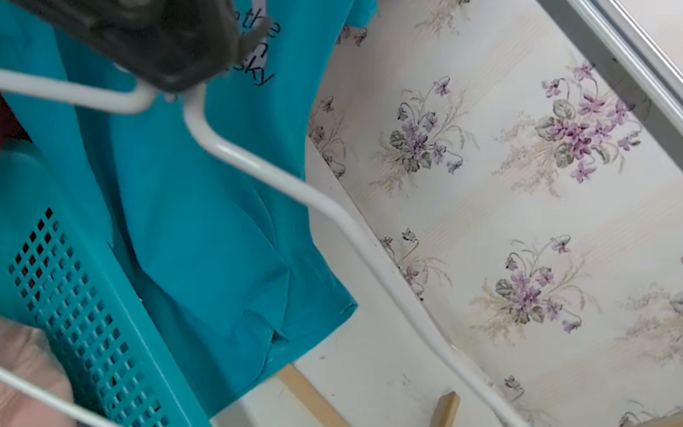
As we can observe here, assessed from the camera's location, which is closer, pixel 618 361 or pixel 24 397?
pixel 24 397

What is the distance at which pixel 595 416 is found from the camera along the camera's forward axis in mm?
602

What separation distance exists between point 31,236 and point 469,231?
482mm

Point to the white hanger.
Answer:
(257,172)

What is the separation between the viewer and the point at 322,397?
49.7cm

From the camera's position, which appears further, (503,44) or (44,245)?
(503,44)

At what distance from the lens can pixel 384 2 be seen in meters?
0.631

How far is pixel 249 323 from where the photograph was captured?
466 millimetres

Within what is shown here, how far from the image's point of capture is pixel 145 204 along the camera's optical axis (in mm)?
365

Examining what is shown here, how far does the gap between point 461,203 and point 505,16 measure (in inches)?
8.75

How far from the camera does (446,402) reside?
1.908 feet

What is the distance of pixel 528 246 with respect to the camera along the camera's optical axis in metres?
0.598

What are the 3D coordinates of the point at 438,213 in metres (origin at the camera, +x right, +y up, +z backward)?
(0.135, 0.001, -0.658)

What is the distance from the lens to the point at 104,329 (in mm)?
343

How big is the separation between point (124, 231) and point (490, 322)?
1.551 ft

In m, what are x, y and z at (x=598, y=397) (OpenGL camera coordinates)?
(0.319, -0.210, -0.594)

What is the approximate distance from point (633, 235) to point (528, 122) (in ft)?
0.540

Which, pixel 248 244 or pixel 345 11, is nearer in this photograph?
pixel 345 11
